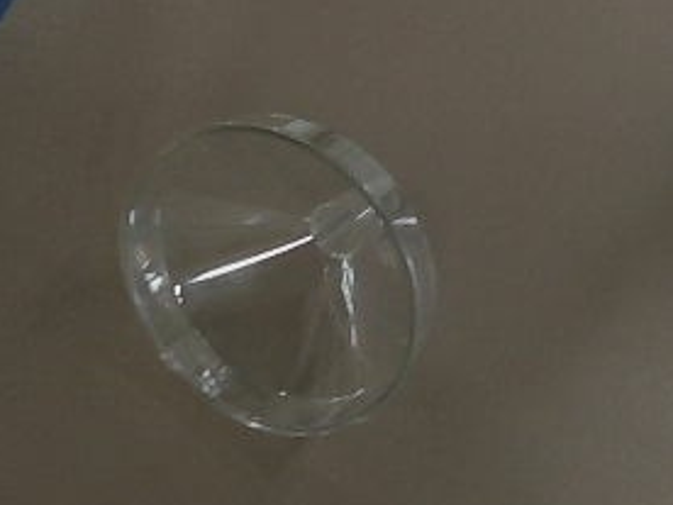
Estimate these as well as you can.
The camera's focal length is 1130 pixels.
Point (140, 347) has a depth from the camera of 41.4 centimetres.
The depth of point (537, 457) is 41.9 centimetres.
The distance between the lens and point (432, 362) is 42.6 centimetres.
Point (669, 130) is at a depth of 48.6 centimetres.
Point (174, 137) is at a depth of 44.3 centimetres.
